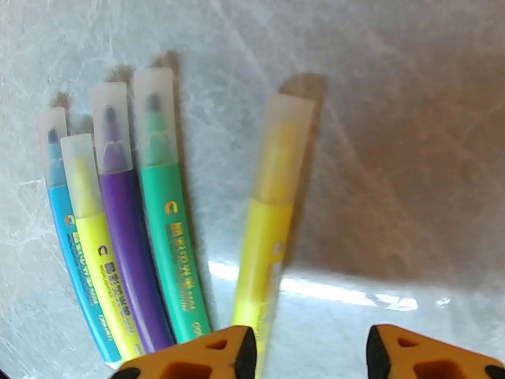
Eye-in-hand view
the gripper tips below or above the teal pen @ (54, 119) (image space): below
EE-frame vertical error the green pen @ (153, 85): up 49 mm
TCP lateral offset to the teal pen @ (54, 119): left 121 mm
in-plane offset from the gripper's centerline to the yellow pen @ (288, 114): left 7 mm and up 40 mm
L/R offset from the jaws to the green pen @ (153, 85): left 60 mm
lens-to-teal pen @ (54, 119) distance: 137 mm
